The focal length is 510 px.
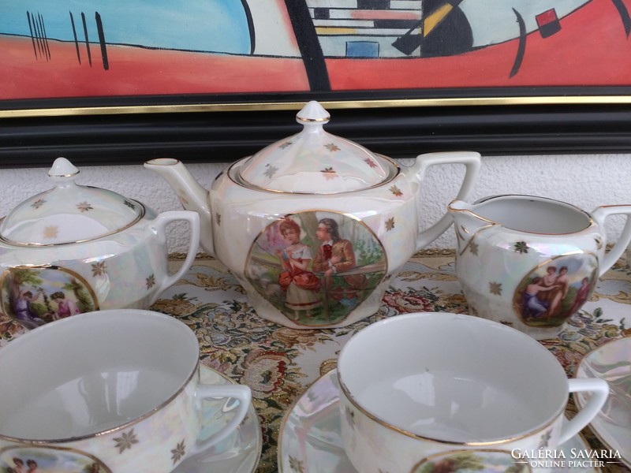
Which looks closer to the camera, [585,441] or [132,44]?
[585,441]

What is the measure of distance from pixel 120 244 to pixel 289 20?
29 centimetres

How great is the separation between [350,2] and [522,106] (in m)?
0.22

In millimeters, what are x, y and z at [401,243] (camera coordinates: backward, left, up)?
(-453, -76, -7)

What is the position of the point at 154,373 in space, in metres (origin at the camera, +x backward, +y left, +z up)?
(-0.39, 0.12, -0.10)

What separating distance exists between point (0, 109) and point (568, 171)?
663mm

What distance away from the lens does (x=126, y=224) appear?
1.47ft

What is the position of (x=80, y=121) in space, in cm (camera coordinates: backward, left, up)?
(-56, 26, 13)

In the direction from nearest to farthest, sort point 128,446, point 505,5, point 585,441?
point 128,446 < point 585,441 < point 505,5

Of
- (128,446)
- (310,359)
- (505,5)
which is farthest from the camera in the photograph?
(505,5)

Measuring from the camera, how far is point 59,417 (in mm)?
373

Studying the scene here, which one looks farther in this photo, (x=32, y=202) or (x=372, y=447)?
(x=32, y=202)

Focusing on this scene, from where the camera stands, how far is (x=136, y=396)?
0.39m

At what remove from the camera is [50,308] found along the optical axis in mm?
428

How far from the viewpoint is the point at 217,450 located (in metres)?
0.33

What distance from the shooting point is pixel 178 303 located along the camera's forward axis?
0.54 m

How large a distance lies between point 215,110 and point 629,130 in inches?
18.3

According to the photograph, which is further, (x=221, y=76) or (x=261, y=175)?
(x=221, y=76)

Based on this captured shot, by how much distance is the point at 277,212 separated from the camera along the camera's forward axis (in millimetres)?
420

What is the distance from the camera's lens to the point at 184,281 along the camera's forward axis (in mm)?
587

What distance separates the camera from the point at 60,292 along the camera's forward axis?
42 cm

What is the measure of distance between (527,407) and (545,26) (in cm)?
40

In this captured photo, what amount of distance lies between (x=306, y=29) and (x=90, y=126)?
0.85 feet
